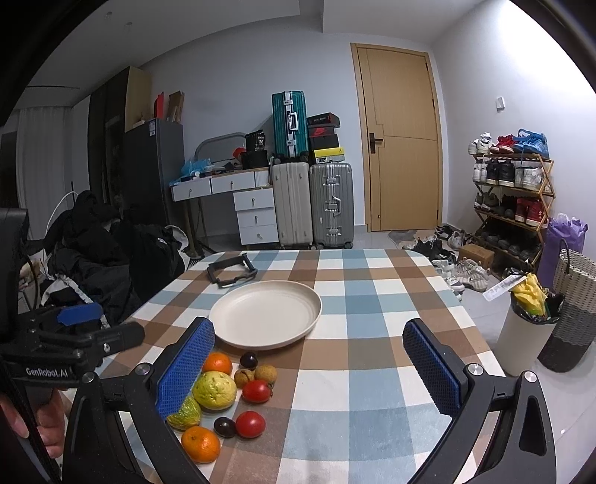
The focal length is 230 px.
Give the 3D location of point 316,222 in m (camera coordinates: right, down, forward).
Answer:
(0.065, -0.300, 1.894)

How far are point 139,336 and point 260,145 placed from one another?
1917 mm

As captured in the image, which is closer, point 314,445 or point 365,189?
point 314,445

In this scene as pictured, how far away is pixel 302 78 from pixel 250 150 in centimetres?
103.4

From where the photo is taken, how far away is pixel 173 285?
528 mm

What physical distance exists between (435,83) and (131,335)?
3.03m

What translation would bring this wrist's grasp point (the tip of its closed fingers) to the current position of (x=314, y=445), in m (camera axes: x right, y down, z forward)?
(0.005, 0.149, 0.042)

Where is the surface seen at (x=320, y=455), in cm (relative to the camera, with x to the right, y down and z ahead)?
(1.1, 19.0, 15.9)

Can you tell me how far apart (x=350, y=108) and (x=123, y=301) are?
94.68 inches

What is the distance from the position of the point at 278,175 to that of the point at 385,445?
1844mm

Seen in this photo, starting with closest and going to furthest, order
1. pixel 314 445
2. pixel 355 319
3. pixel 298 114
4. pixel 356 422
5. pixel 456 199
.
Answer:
pixel 314 445
pixel 356 422
pixel 355 319
pixel 298 114
pixel 456 199

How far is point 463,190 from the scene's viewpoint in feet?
6.15

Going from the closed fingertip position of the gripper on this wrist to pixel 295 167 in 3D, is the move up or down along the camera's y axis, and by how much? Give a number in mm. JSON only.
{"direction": "up", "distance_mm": 760}

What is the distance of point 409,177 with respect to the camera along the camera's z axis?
2190 mm

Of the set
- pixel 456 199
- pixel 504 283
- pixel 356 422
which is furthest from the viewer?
pixel 456 199

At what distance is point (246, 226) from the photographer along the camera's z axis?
1.94 meters

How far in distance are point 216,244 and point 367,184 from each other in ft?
5.66

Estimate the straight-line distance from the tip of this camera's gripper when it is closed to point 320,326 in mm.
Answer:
245

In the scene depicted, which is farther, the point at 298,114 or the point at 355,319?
the point at 298,114

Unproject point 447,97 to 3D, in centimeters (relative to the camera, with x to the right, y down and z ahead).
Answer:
(152.5, -176.7, 169.4)

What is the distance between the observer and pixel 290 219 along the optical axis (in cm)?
189.4

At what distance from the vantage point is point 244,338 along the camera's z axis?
1.091 ft

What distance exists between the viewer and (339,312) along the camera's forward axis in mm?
392

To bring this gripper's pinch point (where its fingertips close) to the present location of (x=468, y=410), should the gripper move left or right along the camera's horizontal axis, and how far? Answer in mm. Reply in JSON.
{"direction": "right", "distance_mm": 46}

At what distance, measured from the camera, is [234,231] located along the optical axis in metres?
2.42

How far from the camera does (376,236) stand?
226.6 cm

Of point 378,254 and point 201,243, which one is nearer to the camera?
point 378,254
